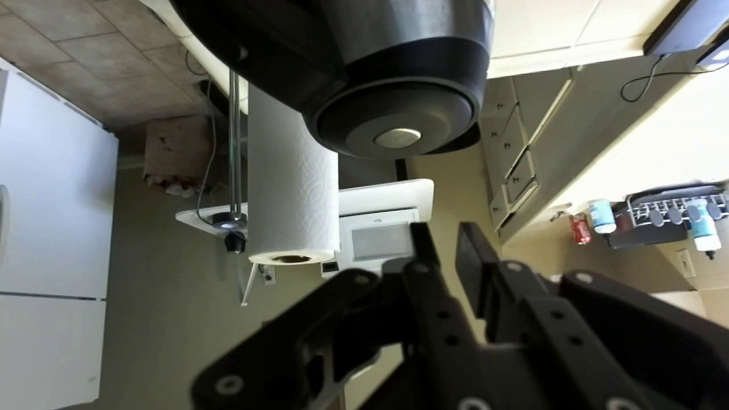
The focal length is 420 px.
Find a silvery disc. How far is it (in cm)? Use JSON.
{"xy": [397, 137], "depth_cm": 25.0}
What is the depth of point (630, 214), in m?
1.54
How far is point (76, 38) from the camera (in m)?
1.80
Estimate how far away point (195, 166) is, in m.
2.42
